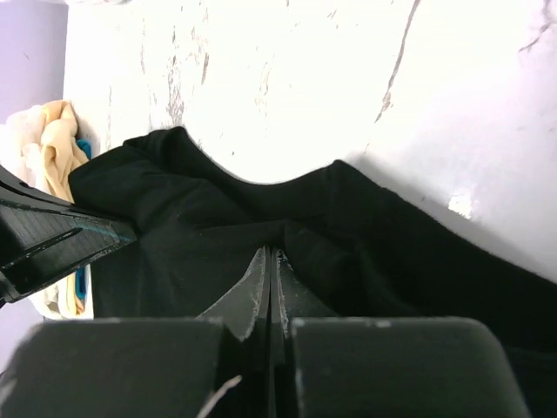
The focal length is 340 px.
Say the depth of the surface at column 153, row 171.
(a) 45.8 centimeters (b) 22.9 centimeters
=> (b)
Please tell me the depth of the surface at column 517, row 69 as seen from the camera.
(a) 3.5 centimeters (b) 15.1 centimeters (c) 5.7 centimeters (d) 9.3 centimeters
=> (d)
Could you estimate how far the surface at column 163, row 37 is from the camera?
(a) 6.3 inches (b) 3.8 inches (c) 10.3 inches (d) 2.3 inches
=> (c)
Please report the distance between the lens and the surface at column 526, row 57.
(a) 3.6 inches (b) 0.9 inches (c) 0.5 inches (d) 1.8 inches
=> (a)
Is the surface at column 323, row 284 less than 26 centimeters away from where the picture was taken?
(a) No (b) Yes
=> (b)
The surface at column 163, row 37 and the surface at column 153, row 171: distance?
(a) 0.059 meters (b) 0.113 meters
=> (b)
